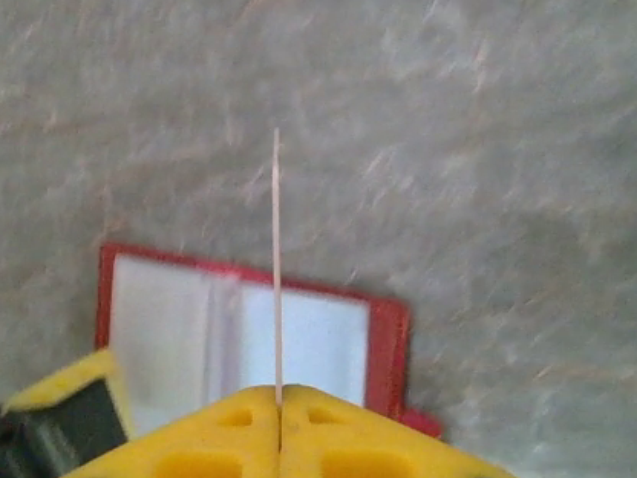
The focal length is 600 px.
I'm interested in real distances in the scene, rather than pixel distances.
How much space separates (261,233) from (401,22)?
0.103 metres

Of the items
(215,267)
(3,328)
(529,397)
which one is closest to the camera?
(529,397)

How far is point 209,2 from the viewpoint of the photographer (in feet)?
0.838

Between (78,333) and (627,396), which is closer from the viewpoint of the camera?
(627,396)

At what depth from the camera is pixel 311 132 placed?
0.241m

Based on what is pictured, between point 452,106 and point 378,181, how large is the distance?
0.039 meters

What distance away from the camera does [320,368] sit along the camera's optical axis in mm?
249

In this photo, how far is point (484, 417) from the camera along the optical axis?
223 millimetres

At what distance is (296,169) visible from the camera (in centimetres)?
24.6

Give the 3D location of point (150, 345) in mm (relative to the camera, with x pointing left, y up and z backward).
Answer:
(82, -52, -292)

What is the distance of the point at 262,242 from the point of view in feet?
0.844

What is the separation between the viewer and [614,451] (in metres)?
0.206

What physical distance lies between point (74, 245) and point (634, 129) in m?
0.261

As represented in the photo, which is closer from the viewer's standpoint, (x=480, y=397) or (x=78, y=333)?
(x=480, y=397)

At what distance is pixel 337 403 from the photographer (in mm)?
86

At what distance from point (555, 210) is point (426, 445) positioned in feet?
0.490

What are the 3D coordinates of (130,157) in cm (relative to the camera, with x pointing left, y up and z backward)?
(9.2, 4.0, -28.6)

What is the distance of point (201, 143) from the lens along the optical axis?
266 mm

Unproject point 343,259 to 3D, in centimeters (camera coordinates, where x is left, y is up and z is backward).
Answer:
(-1.0, -0.8, -24.1)

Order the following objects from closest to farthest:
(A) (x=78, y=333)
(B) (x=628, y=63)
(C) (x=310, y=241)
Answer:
(B) (x=628, y=63), (C) (x=310, y=241), (A) (x=78, y=333)

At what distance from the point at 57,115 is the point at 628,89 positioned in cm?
26.4

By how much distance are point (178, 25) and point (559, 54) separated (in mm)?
163

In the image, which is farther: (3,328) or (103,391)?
(3,328)
